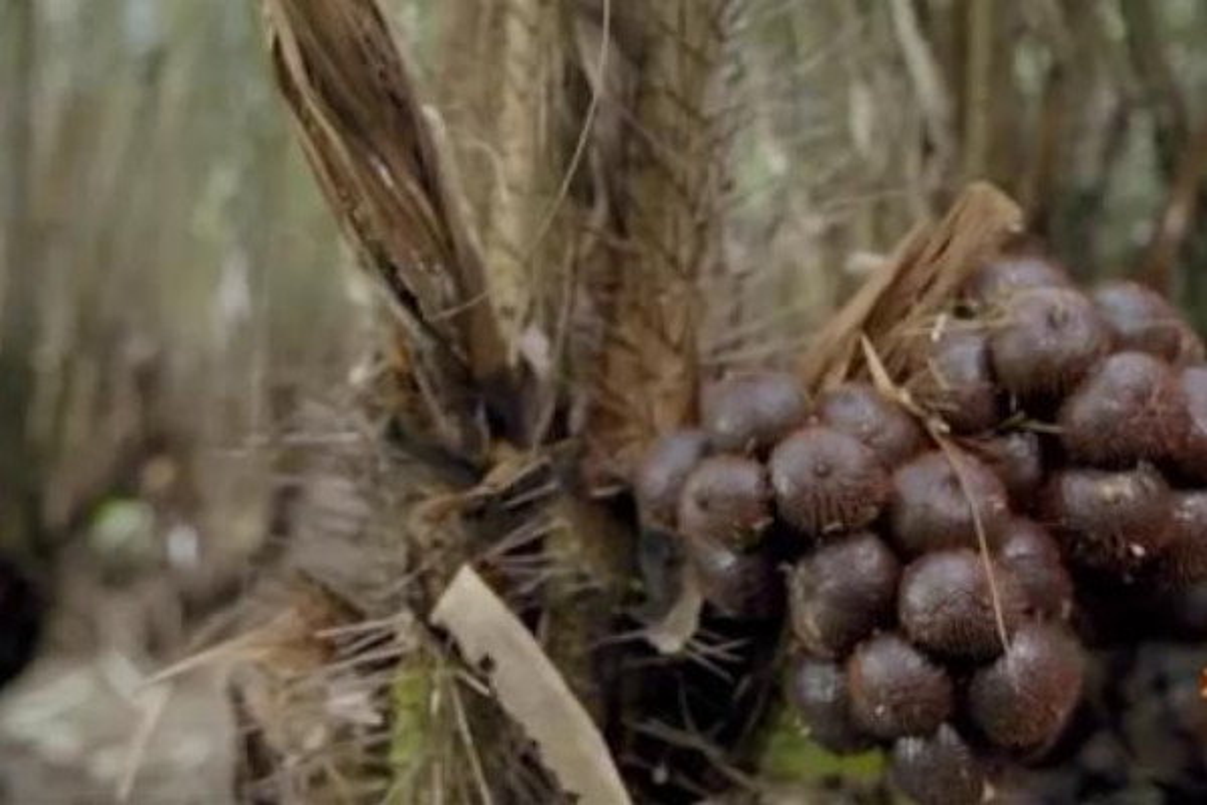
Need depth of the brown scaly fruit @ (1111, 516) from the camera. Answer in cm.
158cm
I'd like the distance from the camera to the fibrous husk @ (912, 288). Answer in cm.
170cm
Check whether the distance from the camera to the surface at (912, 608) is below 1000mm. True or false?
false
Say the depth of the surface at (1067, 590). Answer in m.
1.59m
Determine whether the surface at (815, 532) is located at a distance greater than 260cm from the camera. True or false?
false
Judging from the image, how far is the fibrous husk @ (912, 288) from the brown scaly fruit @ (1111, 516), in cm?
18cm
